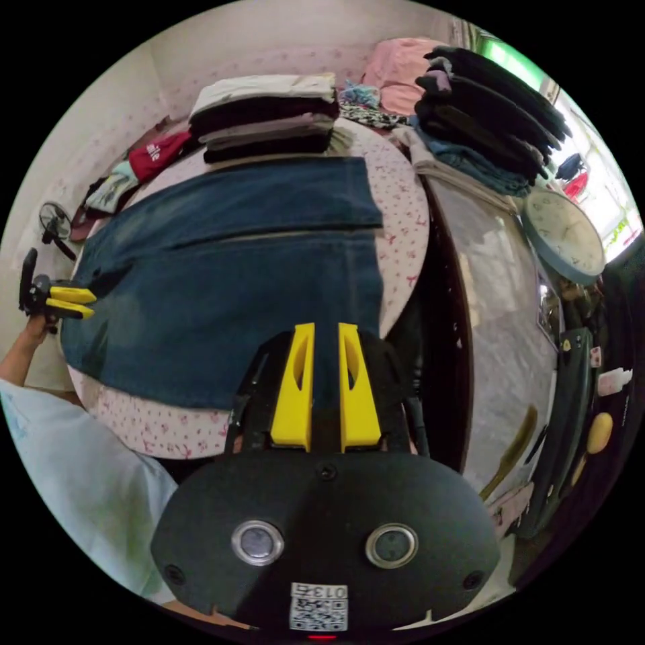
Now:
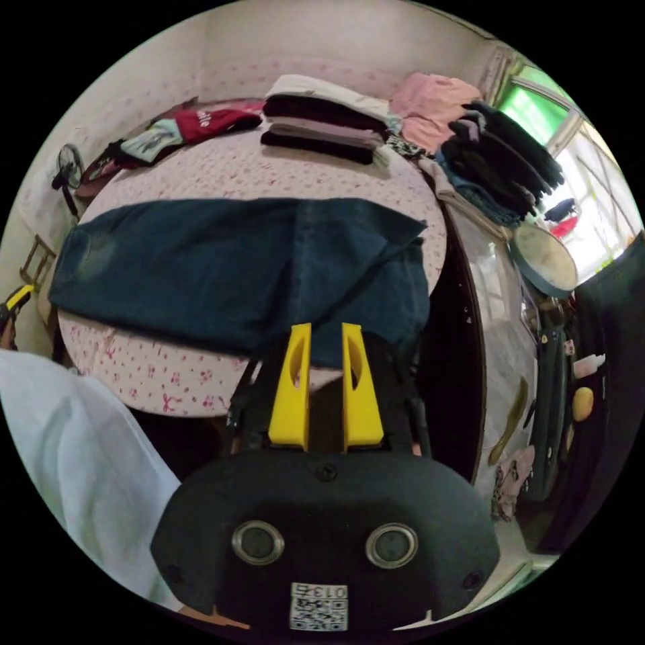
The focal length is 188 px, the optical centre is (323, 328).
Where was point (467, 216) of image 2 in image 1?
[458, 189]
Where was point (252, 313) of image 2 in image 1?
[186, 378]
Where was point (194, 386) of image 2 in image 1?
[162, 439]
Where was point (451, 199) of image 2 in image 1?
[433, 171]
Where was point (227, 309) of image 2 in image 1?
[169, 375]
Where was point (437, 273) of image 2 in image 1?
[408, 285]
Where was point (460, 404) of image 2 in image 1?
[443, 444]
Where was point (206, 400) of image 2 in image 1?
[171, 450]
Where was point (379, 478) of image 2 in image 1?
on the gripper
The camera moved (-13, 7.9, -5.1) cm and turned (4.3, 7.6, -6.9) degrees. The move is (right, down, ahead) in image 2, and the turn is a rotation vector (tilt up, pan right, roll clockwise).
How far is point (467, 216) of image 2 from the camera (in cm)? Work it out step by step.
In image 1: (458, 189)
Lens distortion: too large to triangulate
Depth by eye ≈ 40.8 cm
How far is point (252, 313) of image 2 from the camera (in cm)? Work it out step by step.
In image 1: (186, 378)
Lens distortion: too large to triangulate
Depth by eye ≈ 23.3 cm
